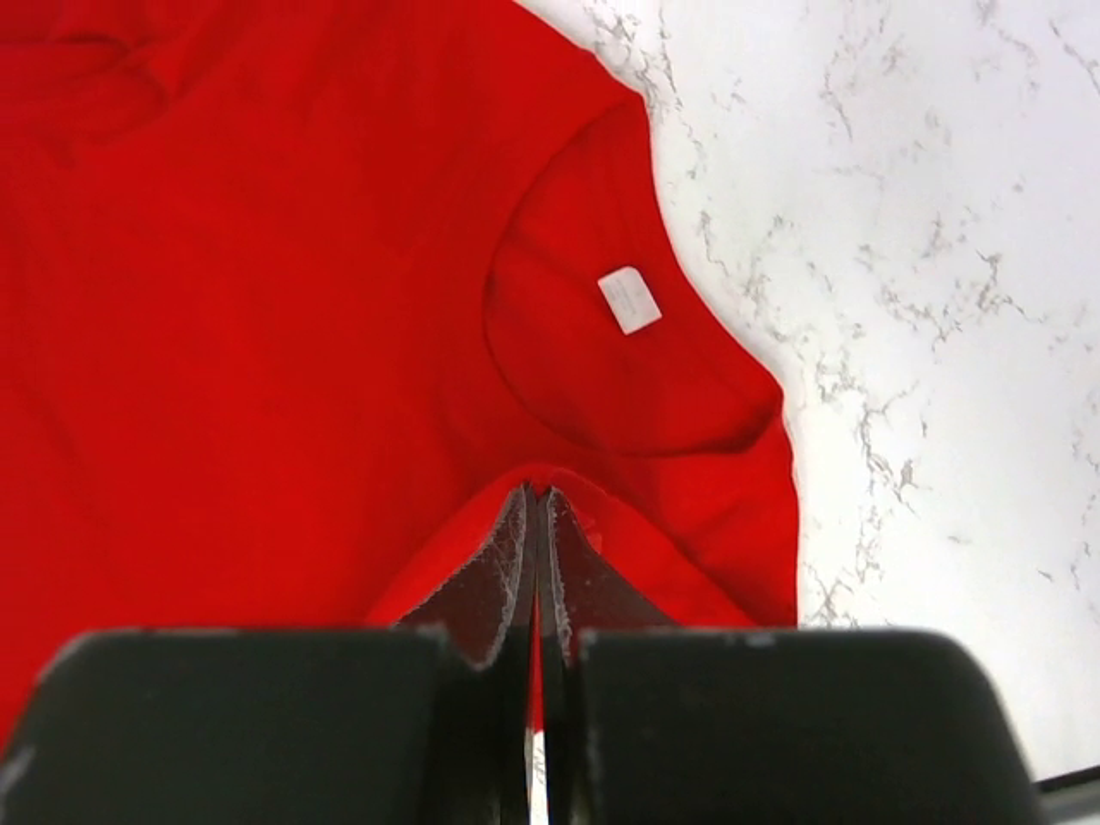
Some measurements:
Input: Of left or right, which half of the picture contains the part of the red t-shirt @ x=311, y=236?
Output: left
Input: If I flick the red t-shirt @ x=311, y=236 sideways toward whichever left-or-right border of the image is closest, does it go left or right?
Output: left
